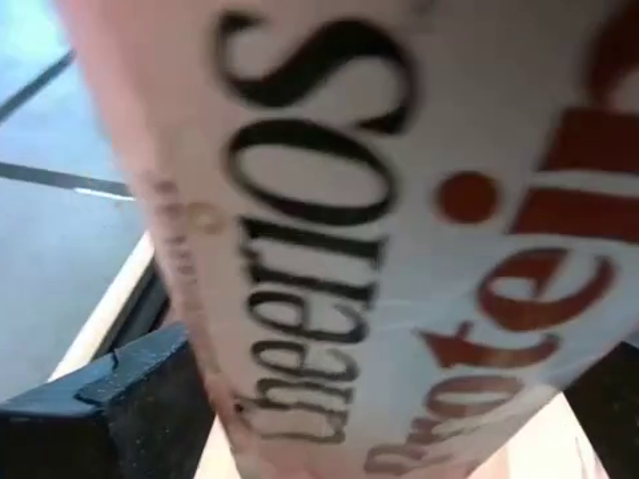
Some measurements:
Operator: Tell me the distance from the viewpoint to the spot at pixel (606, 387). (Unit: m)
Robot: 0.08 metres
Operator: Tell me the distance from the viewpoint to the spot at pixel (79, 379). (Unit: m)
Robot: 0.07 metres
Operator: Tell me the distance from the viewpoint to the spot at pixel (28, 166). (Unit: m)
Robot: 1.59 metres
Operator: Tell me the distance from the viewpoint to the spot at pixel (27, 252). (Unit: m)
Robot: 1.33 metres
